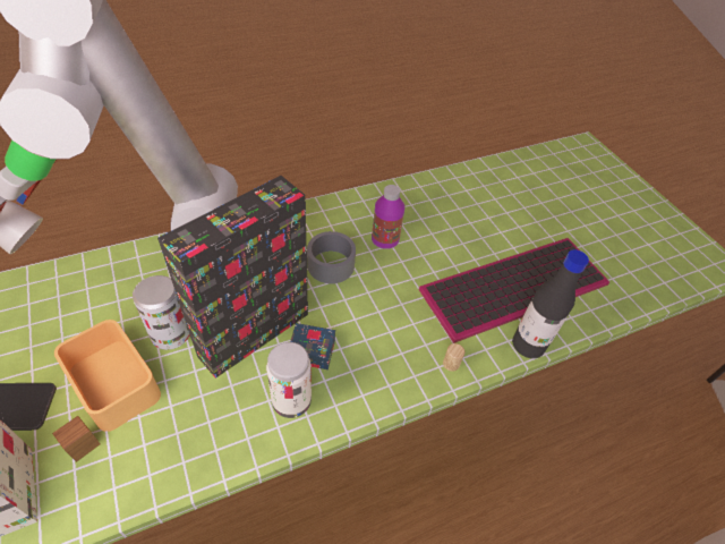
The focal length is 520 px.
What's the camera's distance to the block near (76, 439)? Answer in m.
0.717 m
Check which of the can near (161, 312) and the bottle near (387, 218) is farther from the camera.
The bottle
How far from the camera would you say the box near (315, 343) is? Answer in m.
0.857 m
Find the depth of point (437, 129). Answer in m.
2.553 m
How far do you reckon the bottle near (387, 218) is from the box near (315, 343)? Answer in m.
0.287 m
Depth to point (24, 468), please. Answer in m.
0.705 m
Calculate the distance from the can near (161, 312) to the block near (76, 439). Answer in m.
0.205 m
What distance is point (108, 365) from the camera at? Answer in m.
0.845 m
